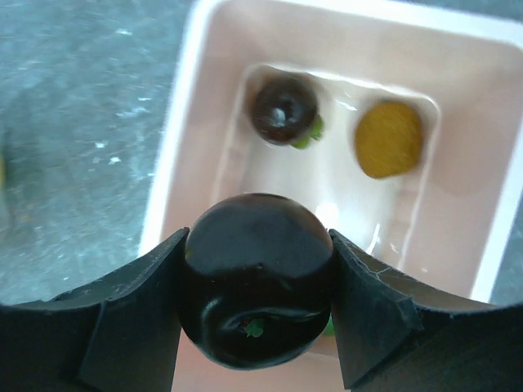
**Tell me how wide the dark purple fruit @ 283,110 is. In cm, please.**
Approximately 6.3 centimetres

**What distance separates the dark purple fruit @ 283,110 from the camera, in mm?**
Approximately 279 millimetres

